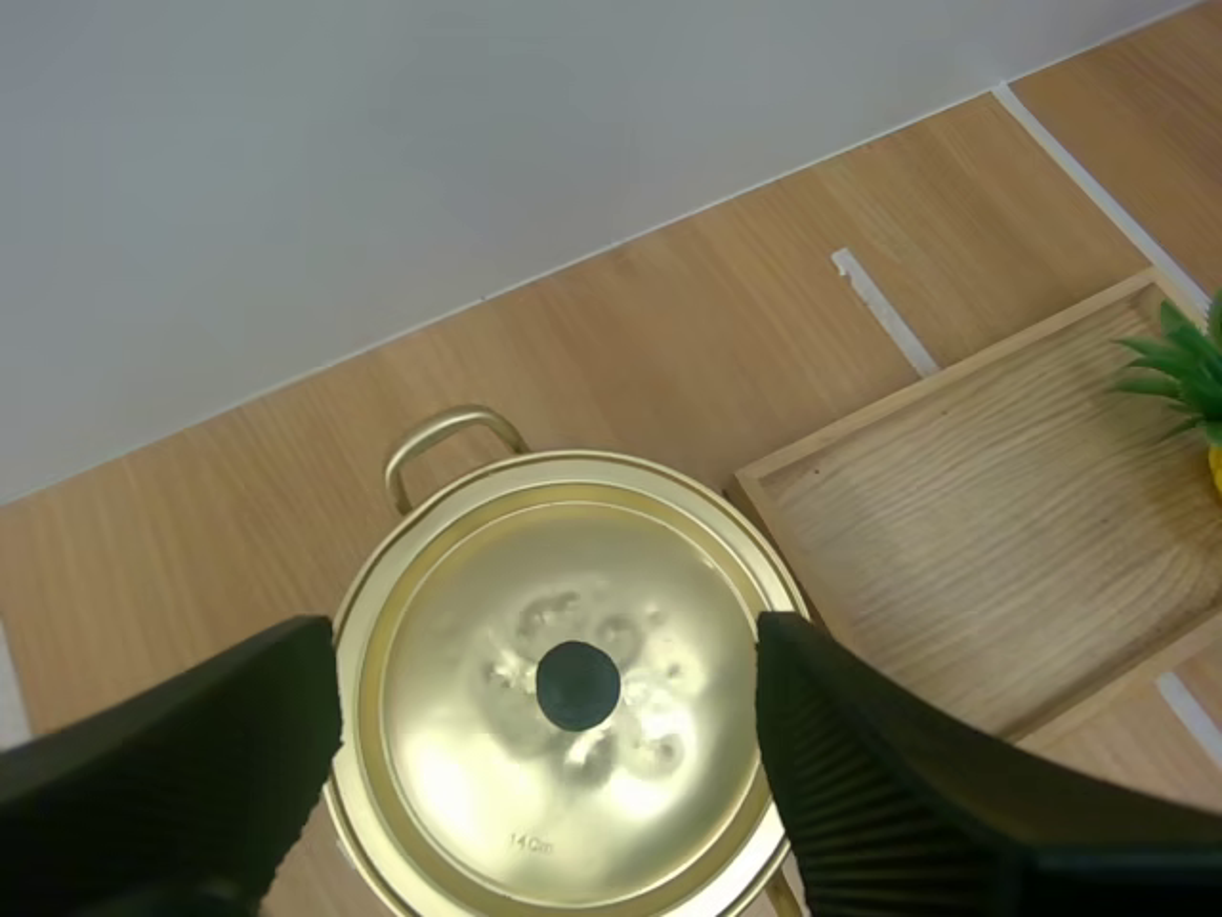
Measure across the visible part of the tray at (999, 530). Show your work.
Real size ≈ 15.9 cm
Edges: (944, 372), (1104, 701)
Apparent size = √((1104 - 944)² + (701 - 372)²) = 366 px
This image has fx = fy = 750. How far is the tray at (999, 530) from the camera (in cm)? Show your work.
Distance from the camera = focal length · real size / apparent size = 750 · 15.9 / 366 = 32.6 cm
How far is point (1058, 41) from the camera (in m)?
0.450
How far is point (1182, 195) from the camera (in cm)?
43.7
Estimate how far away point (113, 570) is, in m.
0.332
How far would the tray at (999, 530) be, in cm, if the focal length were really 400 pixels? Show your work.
Distance from the camera = focal length · real size / apparent size = 400 · 15.9 / 366 = 17.4 cm
